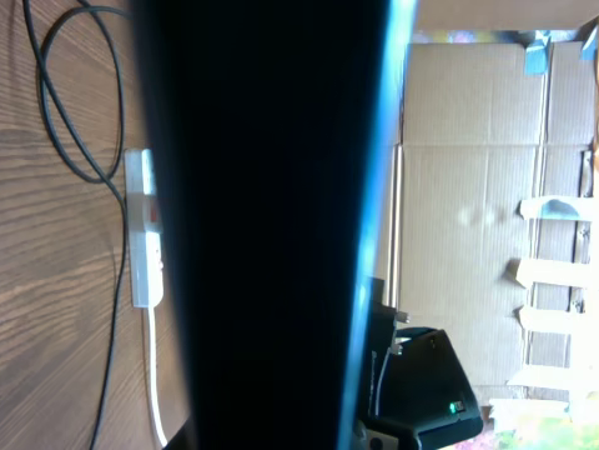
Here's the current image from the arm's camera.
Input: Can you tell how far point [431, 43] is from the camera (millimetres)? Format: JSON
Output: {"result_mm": 883}
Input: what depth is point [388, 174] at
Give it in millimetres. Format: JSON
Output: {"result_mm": 923}
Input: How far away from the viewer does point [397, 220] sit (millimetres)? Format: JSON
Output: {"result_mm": 938}
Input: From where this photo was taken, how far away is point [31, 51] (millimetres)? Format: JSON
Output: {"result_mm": 308}
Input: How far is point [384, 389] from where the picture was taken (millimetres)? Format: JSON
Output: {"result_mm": 266}
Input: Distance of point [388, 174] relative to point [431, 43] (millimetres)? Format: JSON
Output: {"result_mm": 291}
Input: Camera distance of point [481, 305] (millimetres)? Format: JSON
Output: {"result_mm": 970}
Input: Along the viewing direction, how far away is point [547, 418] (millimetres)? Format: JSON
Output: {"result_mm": 1010}
